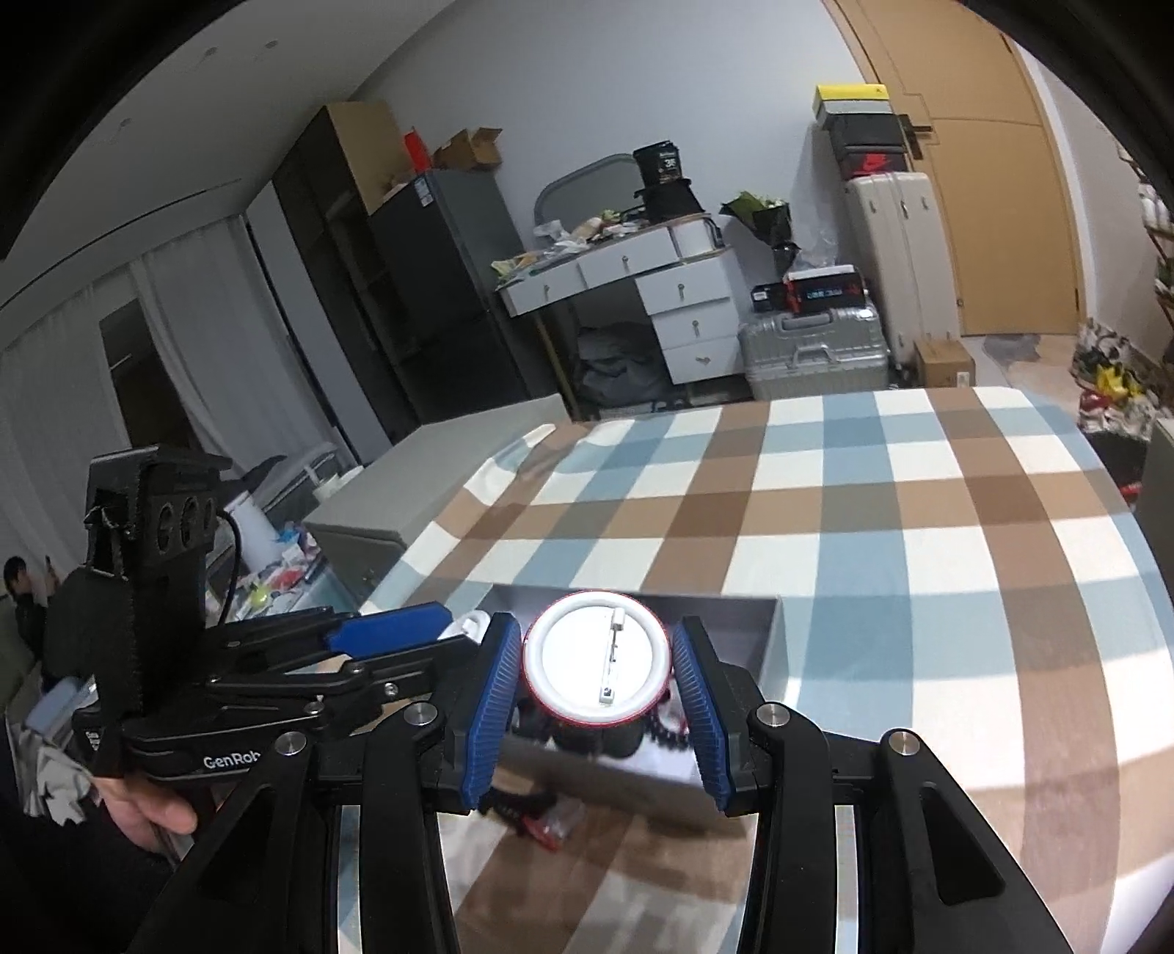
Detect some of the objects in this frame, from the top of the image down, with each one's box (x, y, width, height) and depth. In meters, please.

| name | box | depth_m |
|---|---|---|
| cardboard box | [433, 127, 69, 43] | 1.664 |
| black refrigerator | [369, 170, 188, 253] | 1.696 |
| white suitcase | [845, 172, 115, 193] | 0.990 |
| white drawer desk | [500, 215, 252, 203] | 1.536 |
| gray storage box | [739, 305, 150, 96] | 1.281 |
| cardboard box | [916, 338, 59, 50] | 0.980 |
| gray storage box | [479, 585, 307, 244] | 0.142 |

